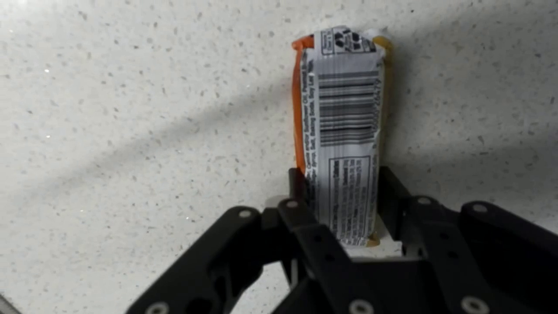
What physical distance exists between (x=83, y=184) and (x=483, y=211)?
21.0 cm

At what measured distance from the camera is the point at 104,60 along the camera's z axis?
161mm

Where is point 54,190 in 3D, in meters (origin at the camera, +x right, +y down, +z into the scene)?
(-0.141, 0.023, 0.198)

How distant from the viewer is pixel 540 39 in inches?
5.71

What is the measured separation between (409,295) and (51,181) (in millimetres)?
209

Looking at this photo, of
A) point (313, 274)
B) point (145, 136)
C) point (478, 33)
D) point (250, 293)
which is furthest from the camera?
point (250, 293)

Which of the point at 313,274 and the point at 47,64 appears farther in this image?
the point at 47,64

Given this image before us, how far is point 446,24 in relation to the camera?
0.474ft

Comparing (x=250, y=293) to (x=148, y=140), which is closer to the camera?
(x=148, y=140)

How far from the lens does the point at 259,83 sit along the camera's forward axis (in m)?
0.161

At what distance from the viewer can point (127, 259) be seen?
220mm

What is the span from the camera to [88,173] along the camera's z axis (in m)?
0.191

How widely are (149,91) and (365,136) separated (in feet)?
0.366

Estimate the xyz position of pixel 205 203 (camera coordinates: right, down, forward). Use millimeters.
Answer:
(-47, 30, 195)

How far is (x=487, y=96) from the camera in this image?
157mm

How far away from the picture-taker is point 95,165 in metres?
0.188

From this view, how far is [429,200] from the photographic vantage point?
4.82 inches

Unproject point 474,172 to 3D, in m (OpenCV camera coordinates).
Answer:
(0.106, 0.010, 0.176)

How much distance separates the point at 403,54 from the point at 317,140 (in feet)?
0.193

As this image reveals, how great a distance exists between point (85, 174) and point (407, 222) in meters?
0.181

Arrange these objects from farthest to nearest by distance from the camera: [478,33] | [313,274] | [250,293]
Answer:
[250,293]
[478,33]
[313,274]

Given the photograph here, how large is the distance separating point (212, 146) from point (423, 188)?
12.2 cm

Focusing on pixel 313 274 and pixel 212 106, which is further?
pixel 212 106
